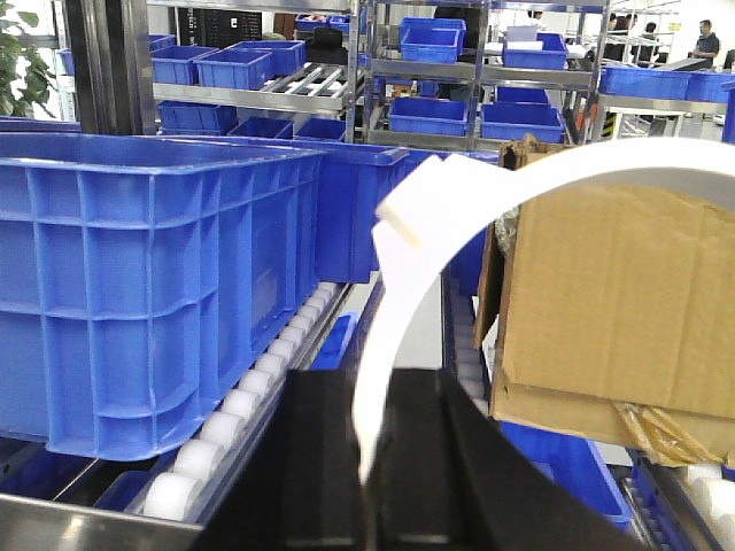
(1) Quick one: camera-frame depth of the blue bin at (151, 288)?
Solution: From where the picture was taken, the blue bin at (151, 288) is about 12.1 in away.
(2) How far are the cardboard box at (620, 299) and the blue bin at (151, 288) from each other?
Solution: Taking depth into account, the cardboard box at (620, 299) and the blue bin at (151, 288) are 11.4 in apart.
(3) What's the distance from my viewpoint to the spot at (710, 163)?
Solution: From where the picture was taken, the spot at (710, 163) is about 3.9 in away.
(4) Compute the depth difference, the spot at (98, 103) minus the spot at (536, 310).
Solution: Depth-wise, the spot at (98, 103) exceeds the spot at (536, 310) by 22.2 in.
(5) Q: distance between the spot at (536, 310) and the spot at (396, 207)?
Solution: The distance of the spot at (536, 310) from the spot at (396, 207) is about 11.7 in.
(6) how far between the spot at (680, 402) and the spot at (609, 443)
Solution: The distance of the spot at (680, 402) from the spot at (609, 443) is about 2.2 in.
